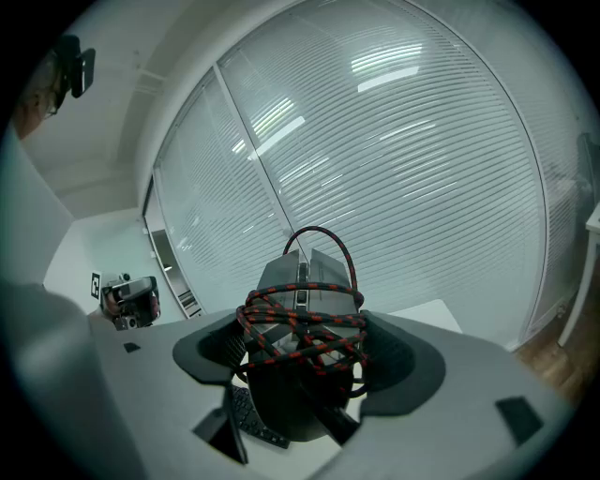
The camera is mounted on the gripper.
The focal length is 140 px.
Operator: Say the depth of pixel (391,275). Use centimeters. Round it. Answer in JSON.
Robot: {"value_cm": 45}
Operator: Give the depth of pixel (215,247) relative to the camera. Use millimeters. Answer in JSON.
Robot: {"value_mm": 779}
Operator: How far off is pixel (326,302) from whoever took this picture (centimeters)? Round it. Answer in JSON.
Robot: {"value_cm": 9}
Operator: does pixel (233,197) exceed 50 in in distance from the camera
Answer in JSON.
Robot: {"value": false}
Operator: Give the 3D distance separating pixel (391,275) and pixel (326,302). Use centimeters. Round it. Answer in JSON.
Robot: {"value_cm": 48}
